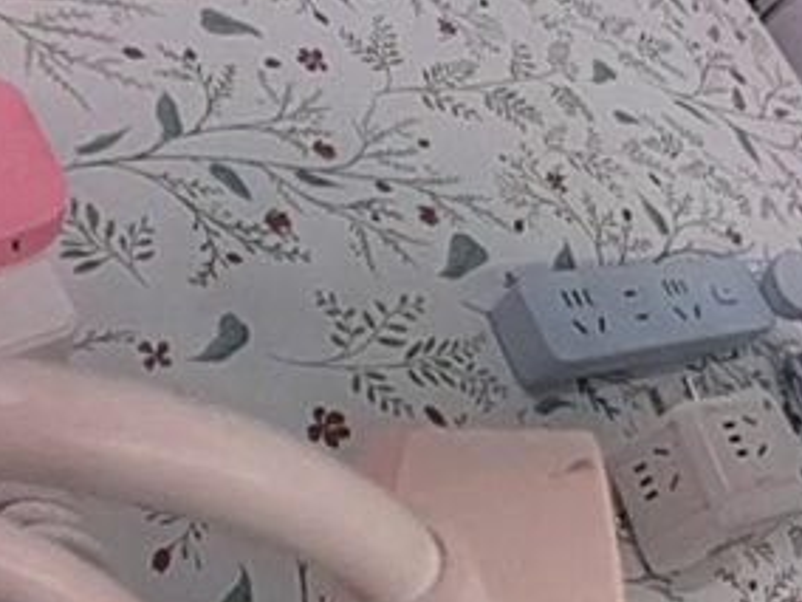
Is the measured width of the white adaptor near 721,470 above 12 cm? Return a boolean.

false

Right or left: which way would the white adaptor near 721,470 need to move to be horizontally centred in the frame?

left

